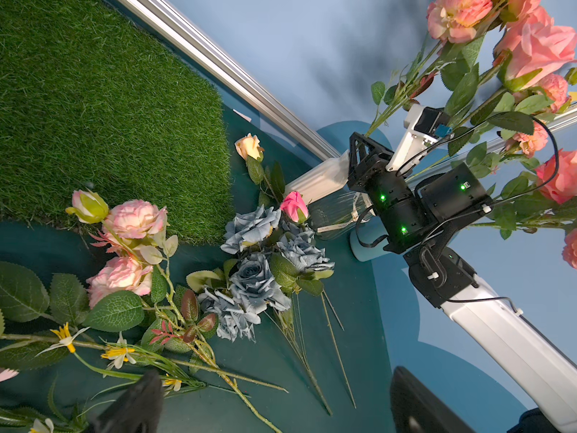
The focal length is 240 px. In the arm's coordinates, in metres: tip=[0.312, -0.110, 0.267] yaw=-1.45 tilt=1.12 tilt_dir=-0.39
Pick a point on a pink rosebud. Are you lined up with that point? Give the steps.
Pink rosebud: pixel (294, 203)
Spot straight below the gripper: (118, 361)
Error right in the image ≈ 0.206 m
Error up in the image ≈ 0.231 m
Image right, in the arm's axes = (cos(yaw), sin(yaw)) = (cos(-1.45), sin(-1.45)) = (0.121, -0.993)
Image up, in the arm's axes = (-sin(yaw), cos(yaw)) = (0.993, 0.121)
Move = error right × image right + error up × image up = 0.206 × (0.121, -0.993) + 0.231 × (0.993, 0.121) = (0.254, -0.177) m
Target = tip + move = (0.312, -0.110) + (0.254, -0.177) = (0.566, -0.287) m
Distance to move = √(0.254² + (-0.177)²) = 0.310 m
Lined up (within 0.02 m)? 0.310 ≥ 0.02, so no
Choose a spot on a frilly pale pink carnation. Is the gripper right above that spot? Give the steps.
Frilly pale pink carnation: pixel (135, 218)
Spot straight below the gripper: (118, 361)
Error right in the image ≈ -0.023 m, after correcting for the viewing angle (in raw pixels, the point is right of the landing spot)
Error up in the image ≈ 0.123 m
Image right, in the arm's axes = (cos(yaw), sin(yaw)) = (cos(-1.45), sin(-1.45)) = (0.121, -0.993)
Image up, in the arm's axes = (-sin(yaw), cos(yaw)) = (0.993, 0.121)
Move = error right × image right + error up × image up = -0.023 × (0.121, -0.993) + 0.123 × (0.993, 0.121) = (0.119, 0.038) m
Target = tip + move = (0.312, -0.110) + (0.119, 0.038) = (0.431, -0.072) m
Distance to move = √(0.119² + 0.038²) = 0.125 m
Lined up (within 0.02 m)? 0.125 ≥ 0.02, so no
